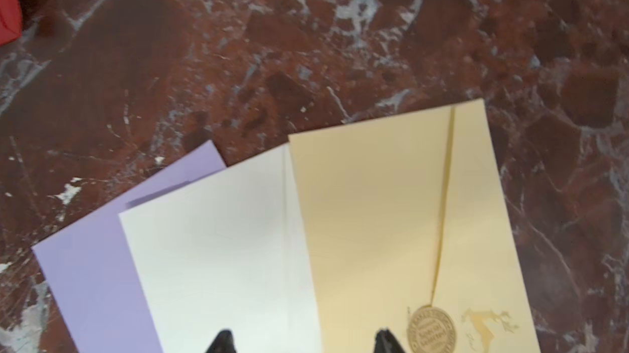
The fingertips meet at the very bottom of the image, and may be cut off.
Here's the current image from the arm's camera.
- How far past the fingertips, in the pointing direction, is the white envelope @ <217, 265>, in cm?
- Looks like 7cm.
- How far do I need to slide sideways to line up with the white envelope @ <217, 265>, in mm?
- Something like 46mm left.
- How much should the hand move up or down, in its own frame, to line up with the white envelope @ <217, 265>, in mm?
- You'd move 43mm down.
